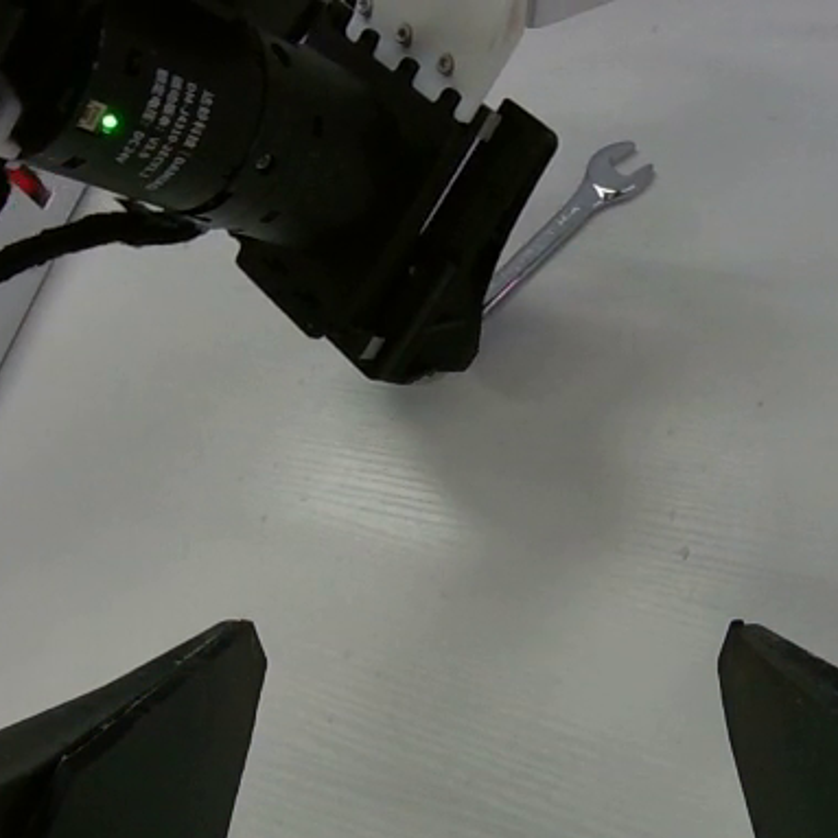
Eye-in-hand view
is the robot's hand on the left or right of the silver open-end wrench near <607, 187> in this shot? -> left
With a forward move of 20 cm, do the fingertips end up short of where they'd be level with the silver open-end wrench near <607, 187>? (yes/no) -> yes
